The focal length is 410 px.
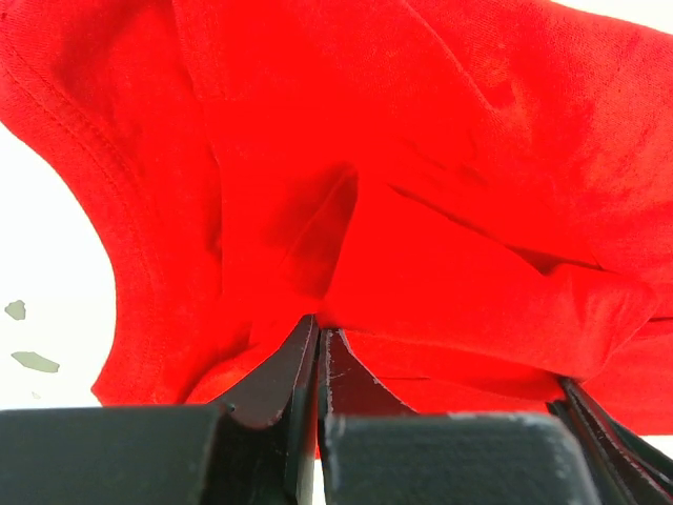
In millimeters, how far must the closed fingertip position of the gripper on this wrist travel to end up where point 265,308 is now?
44

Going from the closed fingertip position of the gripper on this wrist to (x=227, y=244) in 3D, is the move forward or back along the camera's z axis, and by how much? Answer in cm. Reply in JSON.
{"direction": "forward", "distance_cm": 2.0}

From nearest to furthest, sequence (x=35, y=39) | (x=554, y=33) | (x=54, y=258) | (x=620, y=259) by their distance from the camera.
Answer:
(x=35, y=39) → (x=554, y=33) → (x=54, y=258) → (x=620, y=259)

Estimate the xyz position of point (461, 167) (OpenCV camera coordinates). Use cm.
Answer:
(4.6, -3.5, 16.0)

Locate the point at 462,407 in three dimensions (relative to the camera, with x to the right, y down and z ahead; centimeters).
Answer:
(6.7, 8.5, 23.0)

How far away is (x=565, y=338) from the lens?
188 millimetres

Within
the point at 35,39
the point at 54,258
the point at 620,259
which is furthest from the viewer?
the point at 620,259

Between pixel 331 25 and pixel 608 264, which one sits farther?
pixel 608 264

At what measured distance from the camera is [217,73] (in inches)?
5.09

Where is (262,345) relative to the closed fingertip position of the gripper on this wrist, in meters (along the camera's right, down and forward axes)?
(-0.029, 0.017, 0.041)

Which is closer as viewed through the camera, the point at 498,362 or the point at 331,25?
the point at 331,25

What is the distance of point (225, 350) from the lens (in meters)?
0.194

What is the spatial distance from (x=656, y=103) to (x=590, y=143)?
0.028 metres

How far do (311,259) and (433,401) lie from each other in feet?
0.385

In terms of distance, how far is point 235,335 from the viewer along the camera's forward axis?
0.625ft

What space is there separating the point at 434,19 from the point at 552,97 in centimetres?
5.6

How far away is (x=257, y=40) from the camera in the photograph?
0.407 feet

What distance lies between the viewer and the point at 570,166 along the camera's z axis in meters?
0.170

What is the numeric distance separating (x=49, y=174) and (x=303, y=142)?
0.311ft

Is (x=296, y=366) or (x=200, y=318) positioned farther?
(x=200, y=318)

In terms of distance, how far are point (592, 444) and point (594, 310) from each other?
0.061 m

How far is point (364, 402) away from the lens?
0.075 m

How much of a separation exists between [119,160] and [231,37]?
62 mm

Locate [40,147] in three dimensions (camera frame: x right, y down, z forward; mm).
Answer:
(-104, -37, 139)

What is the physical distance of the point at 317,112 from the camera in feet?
0.469

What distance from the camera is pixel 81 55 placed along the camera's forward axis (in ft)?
0.404

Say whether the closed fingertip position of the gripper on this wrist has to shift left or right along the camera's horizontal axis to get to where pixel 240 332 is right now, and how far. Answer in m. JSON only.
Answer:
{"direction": "left", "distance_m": 0.040}
